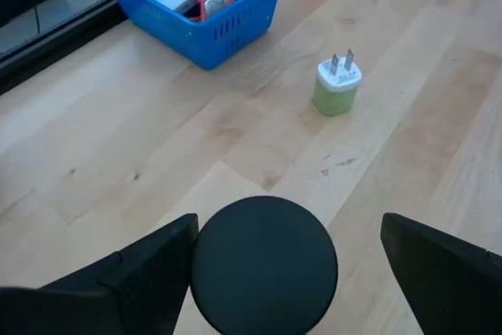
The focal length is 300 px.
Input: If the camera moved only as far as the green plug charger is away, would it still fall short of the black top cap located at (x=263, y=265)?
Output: no
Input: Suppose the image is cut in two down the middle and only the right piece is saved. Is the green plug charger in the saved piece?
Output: yes
